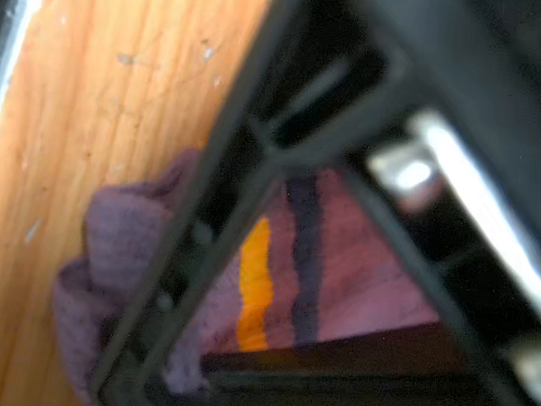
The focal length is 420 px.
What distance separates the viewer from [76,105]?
0.074m

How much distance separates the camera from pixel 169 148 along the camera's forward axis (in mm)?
89

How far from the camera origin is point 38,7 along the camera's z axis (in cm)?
6.7

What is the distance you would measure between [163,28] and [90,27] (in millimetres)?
16

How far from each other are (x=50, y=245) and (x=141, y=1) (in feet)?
0.161

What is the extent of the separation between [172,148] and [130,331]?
4.1cm

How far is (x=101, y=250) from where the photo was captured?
0.260 feet

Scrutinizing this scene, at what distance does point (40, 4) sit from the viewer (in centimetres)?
6.7

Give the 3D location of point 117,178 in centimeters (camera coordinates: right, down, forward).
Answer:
(-3.1, -0.5, 8.2)

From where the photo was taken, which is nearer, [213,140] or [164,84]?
[213,140]

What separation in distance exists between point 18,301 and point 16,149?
0.028 meters

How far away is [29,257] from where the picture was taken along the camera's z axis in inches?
2.81

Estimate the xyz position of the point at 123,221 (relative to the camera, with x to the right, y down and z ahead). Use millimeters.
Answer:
(-30, 4, 81)

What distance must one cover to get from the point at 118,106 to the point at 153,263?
0.039 metres

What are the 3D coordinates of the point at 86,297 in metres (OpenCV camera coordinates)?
(-0.036, 0.018, 0.076)

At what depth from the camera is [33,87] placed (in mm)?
68

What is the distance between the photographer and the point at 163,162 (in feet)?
0.291

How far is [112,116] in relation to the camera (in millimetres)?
79

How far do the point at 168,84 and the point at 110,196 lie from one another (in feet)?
0.085
